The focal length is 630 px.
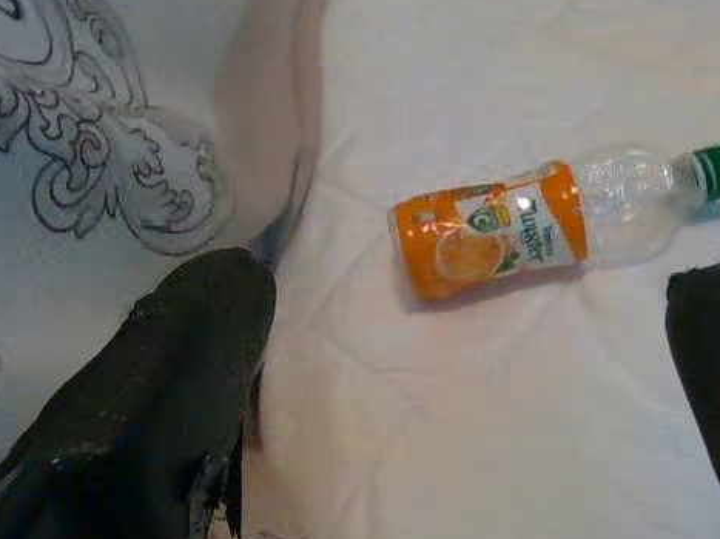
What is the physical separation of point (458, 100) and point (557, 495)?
29.0 cm

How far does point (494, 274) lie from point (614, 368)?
0.252ft

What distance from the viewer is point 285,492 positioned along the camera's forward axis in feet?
1.057

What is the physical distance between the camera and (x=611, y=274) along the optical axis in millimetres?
336

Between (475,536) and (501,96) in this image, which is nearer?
(475,536)

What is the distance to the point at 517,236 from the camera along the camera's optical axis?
12.62 inches

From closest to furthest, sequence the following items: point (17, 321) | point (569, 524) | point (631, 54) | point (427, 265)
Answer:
point (17, 321) → point (569, 524) → point (427, 265) → point (631, 54)

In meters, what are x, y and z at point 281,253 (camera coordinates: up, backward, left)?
(0.011, -0.416, 0.050)

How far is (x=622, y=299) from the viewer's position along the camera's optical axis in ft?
1.071

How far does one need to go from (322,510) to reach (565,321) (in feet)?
0.506

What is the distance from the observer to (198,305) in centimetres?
8.1

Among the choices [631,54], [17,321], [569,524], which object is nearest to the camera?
[17,321]

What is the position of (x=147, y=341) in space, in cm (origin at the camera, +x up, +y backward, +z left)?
(-0.8, -7.4, 2.4)

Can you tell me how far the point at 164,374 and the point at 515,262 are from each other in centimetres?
27.8

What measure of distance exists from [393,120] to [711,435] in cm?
40.7

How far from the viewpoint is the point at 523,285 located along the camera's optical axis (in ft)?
1.138

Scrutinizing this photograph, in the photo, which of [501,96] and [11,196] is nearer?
[11,196]

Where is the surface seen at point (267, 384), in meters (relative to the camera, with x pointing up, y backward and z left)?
(-0.064, -0.363, 0.051)

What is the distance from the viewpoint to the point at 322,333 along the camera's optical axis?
1.205 ft

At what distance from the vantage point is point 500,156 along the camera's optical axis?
41.2 cm

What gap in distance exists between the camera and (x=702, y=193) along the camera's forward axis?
0.320m

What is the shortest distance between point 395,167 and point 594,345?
186mm

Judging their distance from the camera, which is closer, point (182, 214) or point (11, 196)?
point (11, 196)
